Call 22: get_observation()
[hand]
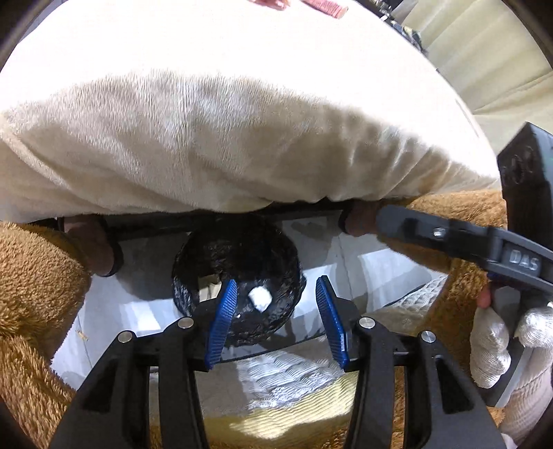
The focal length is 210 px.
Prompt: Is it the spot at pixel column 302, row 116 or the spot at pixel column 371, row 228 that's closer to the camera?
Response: the spot at pixel column 302, row 116

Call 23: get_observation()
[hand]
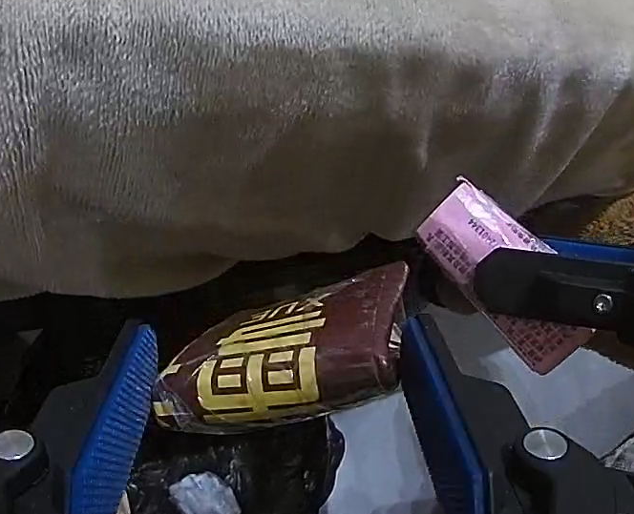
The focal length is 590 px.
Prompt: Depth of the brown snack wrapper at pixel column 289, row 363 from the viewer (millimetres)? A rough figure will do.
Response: around 117 mm

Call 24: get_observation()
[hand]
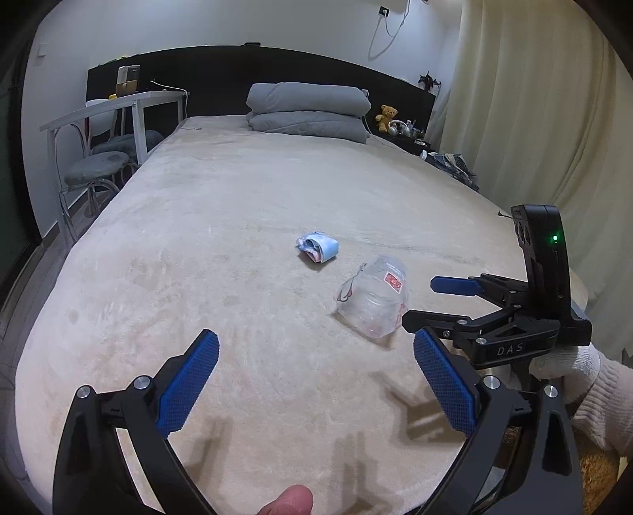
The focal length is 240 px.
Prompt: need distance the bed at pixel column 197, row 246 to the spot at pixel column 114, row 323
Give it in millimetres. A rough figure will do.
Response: around 149 mm

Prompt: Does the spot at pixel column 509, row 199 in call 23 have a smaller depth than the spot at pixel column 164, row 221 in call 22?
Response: yep

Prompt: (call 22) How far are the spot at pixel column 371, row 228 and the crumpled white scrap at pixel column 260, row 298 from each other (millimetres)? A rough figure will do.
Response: around 310 mm

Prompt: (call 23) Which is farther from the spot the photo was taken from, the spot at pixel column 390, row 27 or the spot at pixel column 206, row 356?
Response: the spot at pixel column 390, row 27

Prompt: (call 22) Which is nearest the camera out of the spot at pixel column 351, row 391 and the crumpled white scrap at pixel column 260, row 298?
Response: the spot at pixel column 351, row 391

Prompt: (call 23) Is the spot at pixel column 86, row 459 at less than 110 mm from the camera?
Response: yep

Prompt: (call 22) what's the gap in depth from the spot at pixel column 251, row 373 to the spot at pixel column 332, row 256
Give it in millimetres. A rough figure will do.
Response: around 323 mm

